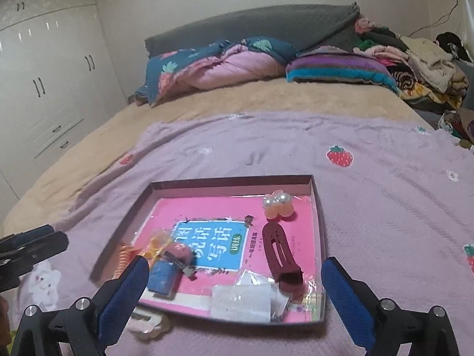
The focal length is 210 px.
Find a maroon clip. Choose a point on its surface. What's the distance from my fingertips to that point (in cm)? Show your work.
Where the fingertips would meet: pixel (236, 258), depth: about 12.9 cm
Maroon clip: pixel (286, 271), depth: about 21.2 cm
Forward = object depth - fingertip depth = 21.2 - 12.9 = 8.3 cm
Right of the fingertips: about 5.3 cm
Down from the fingertips: about 3.9 cm
Total distance = sqrt(forward^2 + right^2 + down^2) = sqrt(8.3^2 + 5.3^2 + 3.9^2) = 10.6 cm
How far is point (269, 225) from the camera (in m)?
0.30
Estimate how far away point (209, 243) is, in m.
0.30
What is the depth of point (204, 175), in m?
0.44
